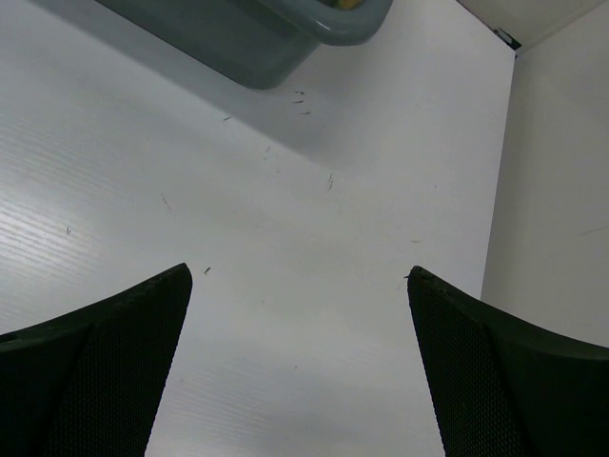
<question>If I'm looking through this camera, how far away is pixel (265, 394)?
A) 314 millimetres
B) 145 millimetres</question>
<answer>A) 314 millimetres</answer>
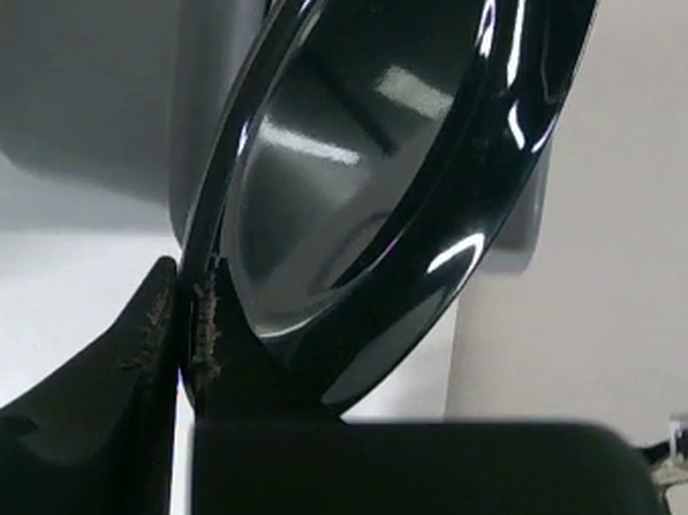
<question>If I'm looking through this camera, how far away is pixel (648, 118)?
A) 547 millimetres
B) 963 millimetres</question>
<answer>B) 963 millimetres</answer>
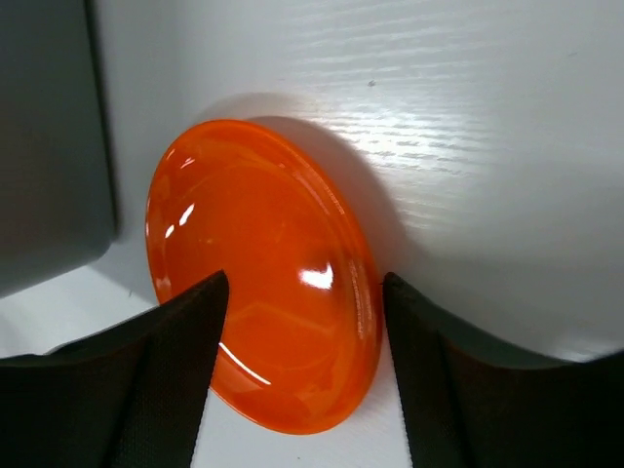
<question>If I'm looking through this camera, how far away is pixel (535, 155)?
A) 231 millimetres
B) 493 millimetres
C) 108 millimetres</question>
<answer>C) 108 millimetres</answer>
